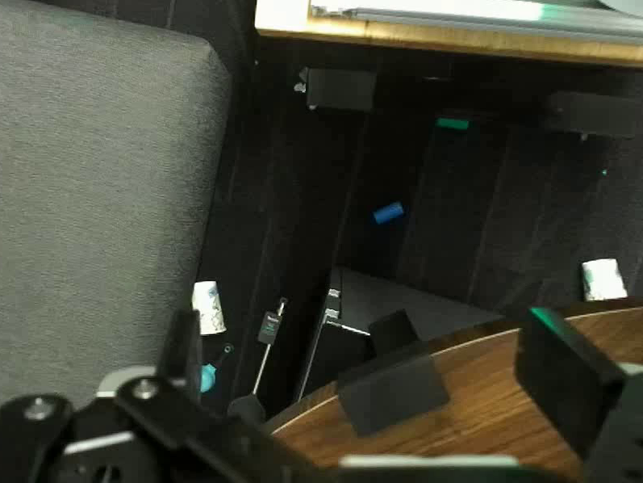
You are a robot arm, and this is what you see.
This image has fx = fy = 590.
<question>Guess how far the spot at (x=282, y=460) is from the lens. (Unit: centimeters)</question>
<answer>8.7 cm</answer>
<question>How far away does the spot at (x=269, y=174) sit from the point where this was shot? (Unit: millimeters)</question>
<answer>1376 mm</answer>
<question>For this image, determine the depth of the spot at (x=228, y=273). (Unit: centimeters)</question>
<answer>141.3 cm</answer>
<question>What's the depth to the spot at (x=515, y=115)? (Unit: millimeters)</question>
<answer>1305 mm</answer>
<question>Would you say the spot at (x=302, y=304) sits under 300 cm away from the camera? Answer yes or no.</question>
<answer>yes</answer>
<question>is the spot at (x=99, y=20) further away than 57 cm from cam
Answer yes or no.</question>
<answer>yes</answer>
